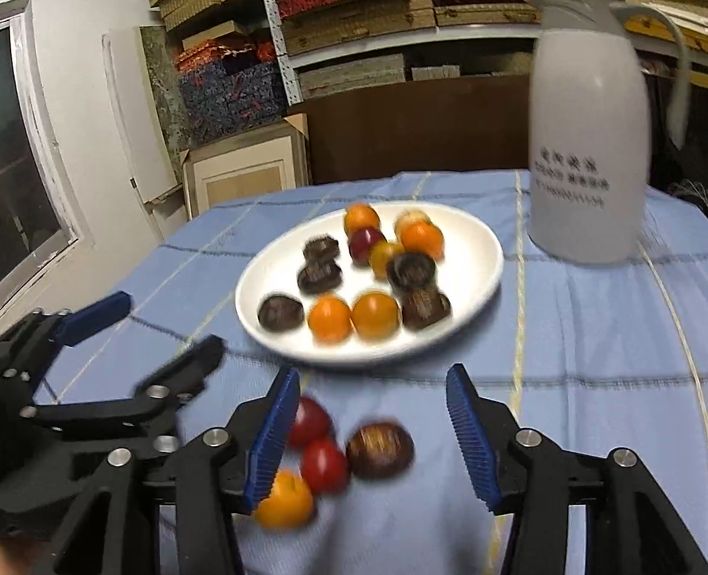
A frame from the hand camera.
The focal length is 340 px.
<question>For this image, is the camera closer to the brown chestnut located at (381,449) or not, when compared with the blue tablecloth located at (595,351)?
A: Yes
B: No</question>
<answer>A</answer>
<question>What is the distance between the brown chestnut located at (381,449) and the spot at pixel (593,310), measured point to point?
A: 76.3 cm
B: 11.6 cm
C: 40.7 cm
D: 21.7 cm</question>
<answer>D</answer>
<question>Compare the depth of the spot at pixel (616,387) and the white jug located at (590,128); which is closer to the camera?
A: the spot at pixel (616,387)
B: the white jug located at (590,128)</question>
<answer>A</answer>
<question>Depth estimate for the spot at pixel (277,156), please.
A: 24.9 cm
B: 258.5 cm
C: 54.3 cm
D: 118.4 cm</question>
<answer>D</answer>
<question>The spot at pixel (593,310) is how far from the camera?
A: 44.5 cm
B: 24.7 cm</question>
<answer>B</answer>
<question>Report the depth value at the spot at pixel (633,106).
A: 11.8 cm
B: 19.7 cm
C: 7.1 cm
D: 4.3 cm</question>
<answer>B</answer>
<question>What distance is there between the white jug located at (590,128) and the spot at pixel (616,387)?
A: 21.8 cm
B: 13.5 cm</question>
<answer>A</answer>
